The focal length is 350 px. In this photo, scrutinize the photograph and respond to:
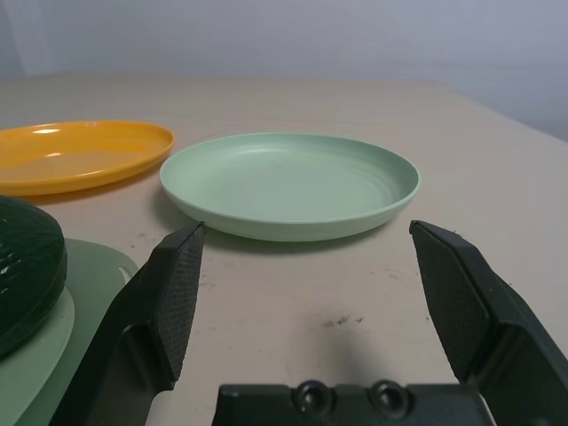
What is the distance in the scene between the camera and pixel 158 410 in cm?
12.8

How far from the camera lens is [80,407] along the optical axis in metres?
0.062

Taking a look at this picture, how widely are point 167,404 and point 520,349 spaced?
11.7 cm

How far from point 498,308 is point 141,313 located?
8.2cm

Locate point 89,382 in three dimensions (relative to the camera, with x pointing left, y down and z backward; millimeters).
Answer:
(36, 32, -66)

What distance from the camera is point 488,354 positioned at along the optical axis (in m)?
0.080

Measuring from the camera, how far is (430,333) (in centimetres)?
16.3

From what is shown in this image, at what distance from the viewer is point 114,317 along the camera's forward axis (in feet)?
0.260

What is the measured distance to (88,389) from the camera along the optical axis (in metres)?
0.065

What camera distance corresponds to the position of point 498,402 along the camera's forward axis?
0.262ft

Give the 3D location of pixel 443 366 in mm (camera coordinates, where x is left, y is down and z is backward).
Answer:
(-69, 65, -147)

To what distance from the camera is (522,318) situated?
0.076m

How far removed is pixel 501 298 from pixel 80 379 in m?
0.093
